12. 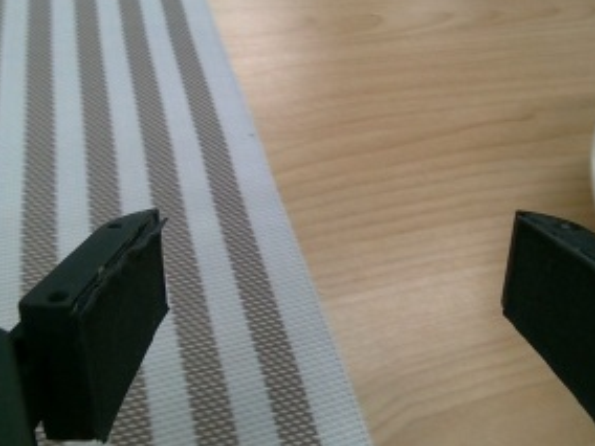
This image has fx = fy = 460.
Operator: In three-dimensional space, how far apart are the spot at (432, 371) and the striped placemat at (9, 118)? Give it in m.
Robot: approximately 0.192 metres
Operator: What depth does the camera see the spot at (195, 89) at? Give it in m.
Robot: approximately 0.212 metres
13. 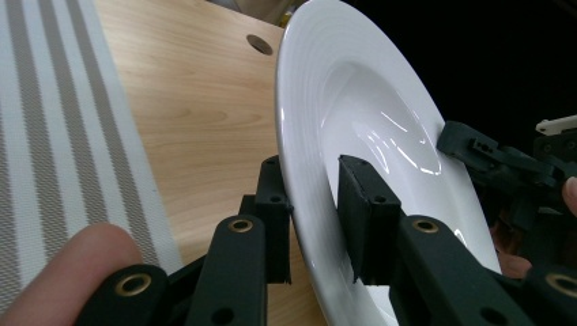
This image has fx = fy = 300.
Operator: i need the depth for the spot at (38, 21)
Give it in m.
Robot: approximately 0.257 metres
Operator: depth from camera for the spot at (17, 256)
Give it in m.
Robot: approximately 0.158 metres
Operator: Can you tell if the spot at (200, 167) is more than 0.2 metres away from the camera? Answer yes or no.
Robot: yes
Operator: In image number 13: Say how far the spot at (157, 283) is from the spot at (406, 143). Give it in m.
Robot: approximately 0.180 metres
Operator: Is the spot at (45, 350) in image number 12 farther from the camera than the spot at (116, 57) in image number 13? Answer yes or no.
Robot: no
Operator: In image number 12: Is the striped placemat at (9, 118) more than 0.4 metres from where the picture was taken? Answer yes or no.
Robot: no
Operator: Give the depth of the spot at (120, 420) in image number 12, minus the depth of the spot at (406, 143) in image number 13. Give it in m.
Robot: -0.070 metres
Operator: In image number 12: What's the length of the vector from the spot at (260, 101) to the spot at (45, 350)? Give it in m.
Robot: approximately 0.169 metres
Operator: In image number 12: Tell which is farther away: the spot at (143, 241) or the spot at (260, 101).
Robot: the spot at (260, 101)
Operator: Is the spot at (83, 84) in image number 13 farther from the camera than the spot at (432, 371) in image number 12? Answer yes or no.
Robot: yes
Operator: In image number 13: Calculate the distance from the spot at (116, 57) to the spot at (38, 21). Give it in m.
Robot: approximately 0.063 metres
